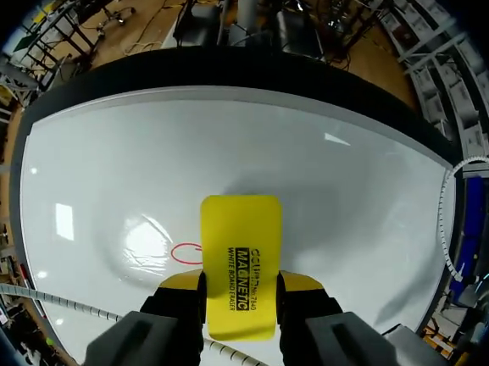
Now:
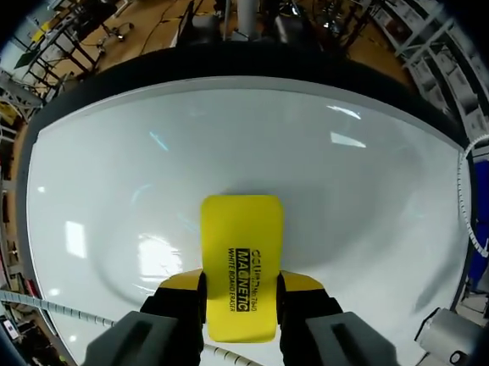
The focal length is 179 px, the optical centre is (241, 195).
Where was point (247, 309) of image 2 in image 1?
moved
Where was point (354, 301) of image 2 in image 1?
hidden
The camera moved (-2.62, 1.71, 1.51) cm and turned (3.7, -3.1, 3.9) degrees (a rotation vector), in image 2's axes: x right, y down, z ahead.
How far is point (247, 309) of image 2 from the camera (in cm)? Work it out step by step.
Match in image 1: it moved, so can't triangulate
Depth by eye ≈ 9.1 cm
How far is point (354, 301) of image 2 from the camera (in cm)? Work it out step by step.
Match in image 1: hidden, so can't triangulate
Depth by eye ≈ 12.3 cm
